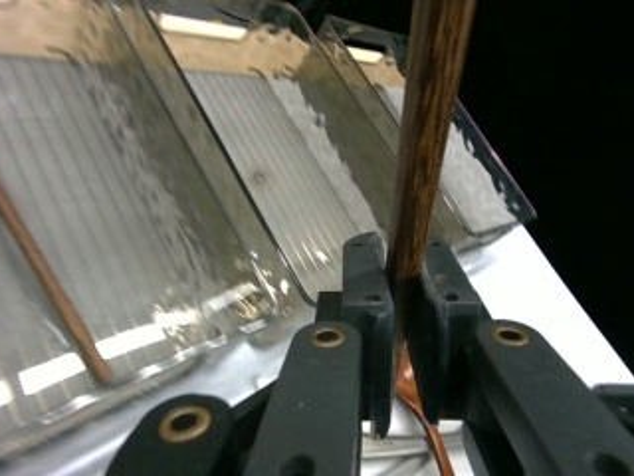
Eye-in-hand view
Judging by eye, the dark brown chopstick at pixel (x=426, y=129) is 2.7 inches from the camera.
Judging by eye, the spot at pixel (x=539, y=149) is 28.5 inches from the camera.
Judging by eye, the spot at pixel (x=310, y=373) is 2.5 inches from the camera.
Judging by eye, the spot at pixel (x=22, y=328) is 8.9 inches from the camera.
Judging by eye, the spot at pixel (x=353, y=24) is 18.1 inches from the camera.
